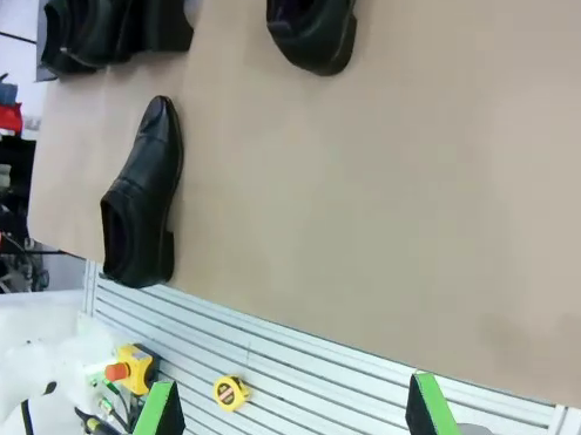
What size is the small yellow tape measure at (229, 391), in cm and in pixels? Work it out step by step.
Real span ≈ 5.6 cm
Opposite edges: (220, 379), (240, 405)
Apparent span = √((240 − 220)² + (405 − 379)²) = 33 px
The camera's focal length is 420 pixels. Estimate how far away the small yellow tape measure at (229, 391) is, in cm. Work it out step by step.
Distance from the camera = focal length × real span ÷ apparent span = 420 × 5.6 ÷ 33 = 71.3 cm
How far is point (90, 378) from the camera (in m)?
0.82
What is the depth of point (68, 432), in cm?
203.2
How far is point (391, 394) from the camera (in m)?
0.56
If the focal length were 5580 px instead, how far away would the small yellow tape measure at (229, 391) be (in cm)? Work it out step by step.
Distance from the camera = focal length × real span ÷ apparent span = 5580 × 5.6 ÷ 33 = 946.9 cm
